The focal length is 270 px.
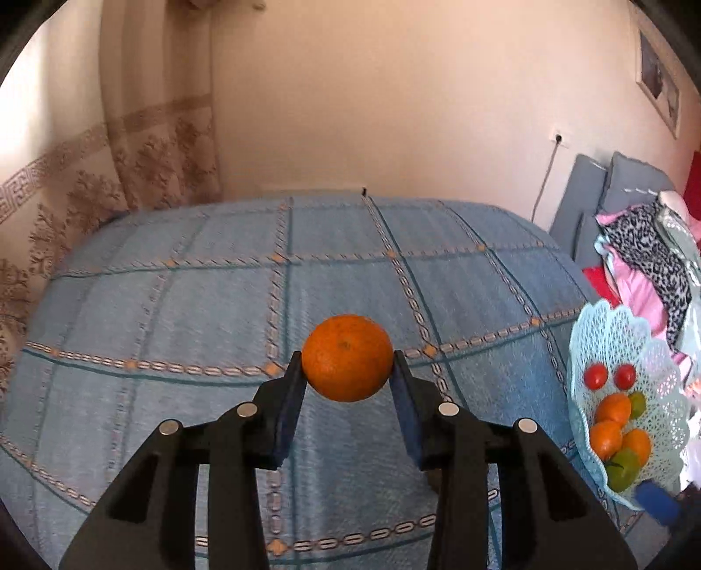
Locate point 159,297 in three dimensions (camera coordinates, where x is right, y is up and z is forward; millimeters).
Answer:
(-187, -7, 221)

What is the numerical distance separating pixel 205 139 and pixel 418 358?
0.995 metres

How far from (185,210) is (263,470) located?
39.3 cm

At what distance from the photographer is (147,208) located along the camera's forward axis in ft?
1.668

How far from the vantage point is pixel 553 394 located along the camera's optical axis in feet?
0.574

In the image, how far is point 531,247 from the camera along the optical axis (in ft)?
1.092

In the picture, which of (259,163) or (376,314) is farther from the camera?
(259,163)

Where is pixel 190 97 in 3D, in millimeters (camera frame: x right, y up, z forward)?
(-534, 652, 622)

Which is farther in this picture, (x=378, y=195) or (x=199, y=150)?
(x=378, y=195)

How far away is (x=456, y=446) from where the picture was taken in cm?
6.0

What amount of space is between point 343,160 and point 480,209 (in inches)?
26.88

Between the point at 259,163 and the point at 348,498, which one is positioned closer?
the point at 348,498

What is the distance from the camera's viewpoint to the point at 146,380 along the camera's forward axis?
161 mm

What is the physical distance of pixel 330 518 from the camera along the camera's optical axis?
0.118 m

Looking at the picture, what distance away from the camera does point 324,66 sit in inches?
26.96

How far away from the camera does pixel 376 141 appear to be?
90.2 centimetres

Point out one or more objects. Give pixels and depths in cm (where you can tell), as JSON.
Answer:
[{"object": "basket", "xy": [622, 333]}, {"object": "plain wall", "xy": [394, 110], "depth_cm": 81.7}, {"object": "blue checked bedcover", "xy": [175, 307], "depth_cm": 21.6}]

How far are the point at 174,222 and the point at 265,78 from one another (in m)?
0.730
